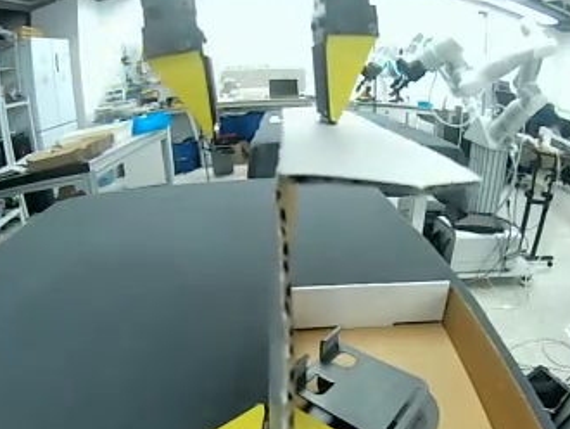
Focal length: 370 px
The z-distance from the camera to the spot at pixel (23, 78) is 2.8 metres.
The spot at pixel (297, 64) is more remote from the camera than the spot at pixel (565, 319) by 3.0 metres.
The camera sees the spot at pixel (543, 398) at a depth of 0.9 metres.
